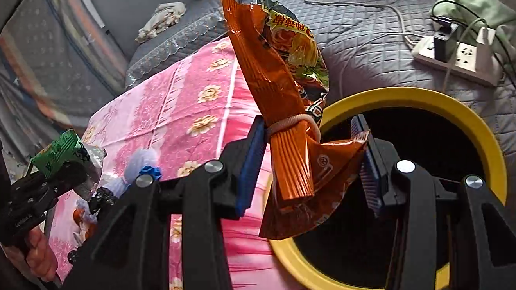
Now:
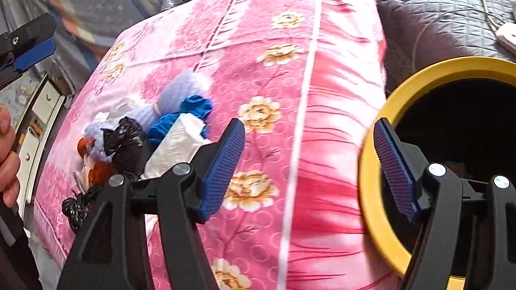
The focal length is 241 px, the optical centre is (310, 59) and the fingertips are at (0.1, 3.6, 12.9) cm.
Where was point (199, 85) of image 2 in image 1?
[150, 157]
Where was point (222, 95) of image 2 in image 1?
[167, 163]
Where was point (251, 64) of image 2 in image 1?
[184, 136]
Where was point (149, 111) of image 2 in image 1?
[119, 182]
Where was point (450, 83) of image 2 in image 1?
[353, 117]
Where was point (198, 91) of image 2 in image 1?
[149, 162]
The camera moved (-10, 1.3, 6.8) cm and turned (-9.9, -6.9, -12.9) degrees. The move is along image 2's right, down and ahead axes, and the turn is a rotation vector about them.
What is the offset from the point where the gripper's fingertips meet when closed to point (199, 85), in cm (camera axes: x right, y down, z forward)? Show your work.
Same point in image 1: (150, 157)
Lens distortion: too large to triangulate
Estimated depth ≈ 26.5 cm
Right of the camera ≈ -13.1 cm
Down from the camera ≈ 3.1 cm
Offset = (right, down, depth) − fingertips = (-13.1, 3.1, 26.5) − (0.1, 3.6, 12.9) = (-13.2, -0.5, 13.6) cm
Between the fingers? no
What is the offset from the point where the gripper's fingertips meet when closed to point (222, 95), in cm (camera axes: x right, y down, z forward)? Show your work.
Same point in image 1: (167, 163)
Lens distortion: too large to triangulate
Estimated depth ≈ 27.8 cm
Right of the camera ≈ -10.7 cm
Down from the camera ≈ 4.4 cm
Offset = (right, down, depth) − fingertips = (-10.7, 4.4, 27.8) − (0.1, 3.6, 12.9) = (-10.8, 0.8, 14.9) cm
Between the fingers? no
